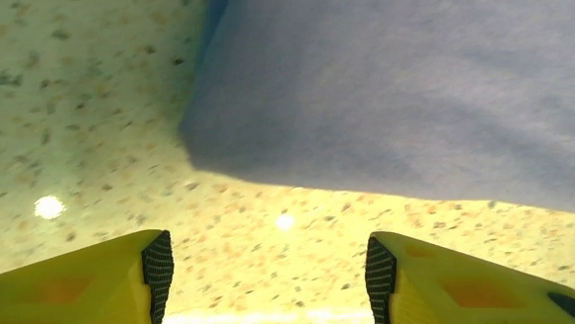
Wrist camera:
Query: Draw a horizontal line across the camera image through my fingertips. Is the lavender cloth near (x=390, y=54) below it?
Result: No.
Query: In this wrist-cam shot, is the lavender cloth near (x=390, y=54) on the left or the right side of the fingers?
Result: The lavender cloth near (x=390, y=54) is positioned to the gripper's right.
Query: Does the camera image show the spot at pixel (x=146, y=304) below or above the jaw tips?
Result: In the camera image, the spot at pixel (x=146, y=304) is below the jaw tips.
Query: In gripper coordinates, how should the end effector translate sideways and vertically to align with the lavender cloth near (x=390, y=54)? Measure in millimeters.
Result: The in-plane displacement from the gripper axis to the lavender cloth near (x=390, y=54) amounts to 41 mm to the right and 31 mm up.
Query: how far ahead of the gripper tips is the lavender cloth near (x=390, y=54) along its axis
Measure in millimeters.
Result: The axial distance from the jaws to the lavender cloth near (x=390, y=54) is 56 mm.
